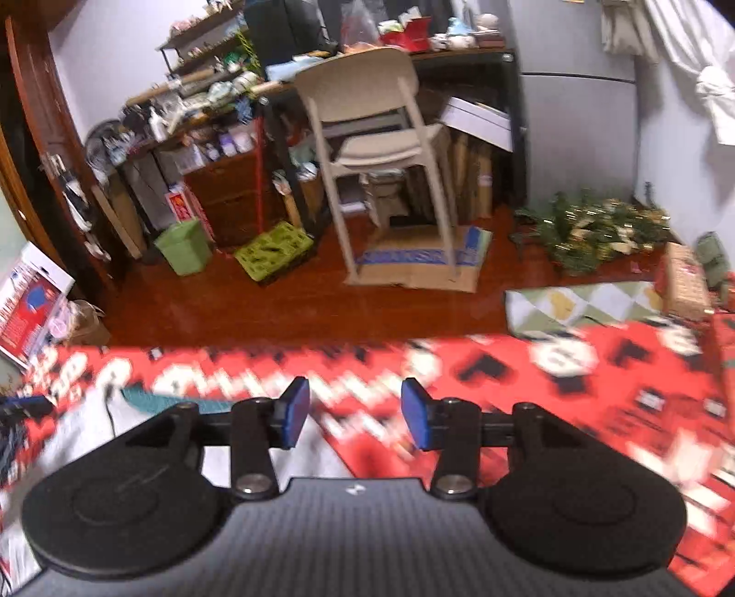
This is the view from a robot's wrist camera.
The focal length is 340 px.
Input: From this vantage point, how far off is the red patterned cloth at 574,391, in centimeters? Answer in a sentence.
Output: The camera sees the red patterned cloth at 574,391 at a depth of 17.3 cm.
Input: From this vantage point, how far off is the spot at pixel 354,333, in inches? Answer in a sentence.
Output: In camera coordinates, the spot at pixel 354,333 has a depth of 38.9 in.
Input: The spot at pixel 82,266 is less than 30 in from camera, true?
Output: No
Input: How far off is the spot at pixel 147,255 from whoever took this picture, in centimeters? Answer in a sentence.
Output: The spot at pixel 147,255 has a depth from the camera of 188.0 cm.
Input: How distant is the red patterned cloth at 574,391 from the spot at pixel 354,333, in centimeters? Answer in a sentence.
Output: Measured point to point, the spot at pixel 354,333 and the red patterned cloth at 574,391 are 82.6 cm apart.
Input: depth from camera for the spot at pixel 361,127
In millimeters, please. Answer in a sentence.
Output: The distance between the lens and the spot at pixel 361,127 is 1004 mm.
